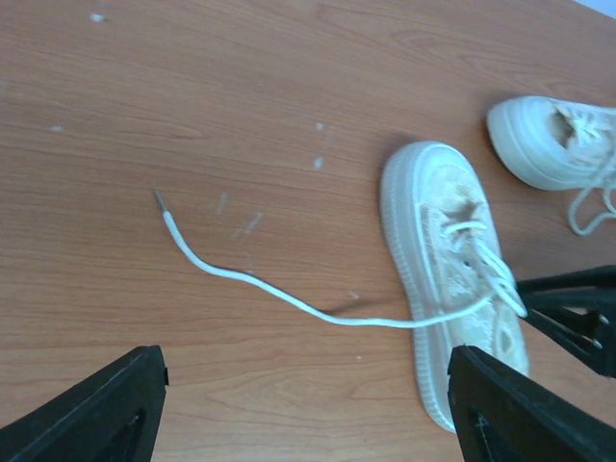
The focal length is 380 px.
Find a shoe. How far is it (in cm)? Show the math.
Position in the image: (439, 230)
Endpoints: (406, 293), (510, 270)
Span in the image = √((510 − 406)² + (293 − 270)²) = 107 px
Physical span ≈ 8.2 cm
Distance = focal length × physical span ÷ span in the image = 380 × 8.2 ÷ 107 = 29.1 cm
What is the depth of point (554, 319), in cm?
31.5
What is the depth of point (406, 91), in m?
0.403
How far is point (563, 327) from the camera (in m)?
0.303
